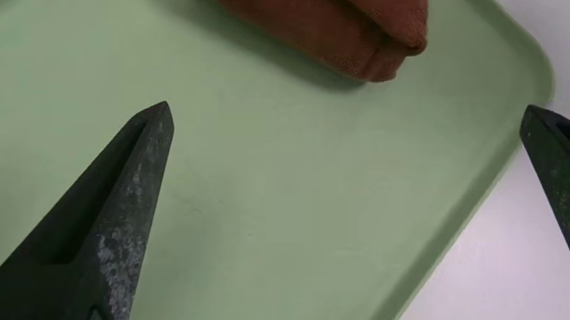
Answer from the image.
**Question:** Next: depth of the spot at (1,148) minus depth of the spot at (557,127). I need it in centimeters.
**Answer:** 13.4 centimeters

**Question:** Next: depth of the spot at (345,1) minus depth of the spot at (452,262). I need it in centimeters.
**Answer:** -5.6 centimeters

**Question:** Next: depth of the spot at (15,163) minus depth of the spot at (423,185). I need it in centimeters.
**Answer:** -3.7 centimeters

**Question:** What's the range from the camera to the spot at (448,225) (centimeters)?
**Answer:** 27.5 centimeters

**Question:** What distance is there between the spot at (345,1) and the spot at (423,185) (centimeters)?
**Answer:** 11.9 centimeters

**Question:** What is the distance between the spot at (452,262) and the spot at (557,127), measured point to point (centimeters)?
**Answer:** 18.6 centimeters

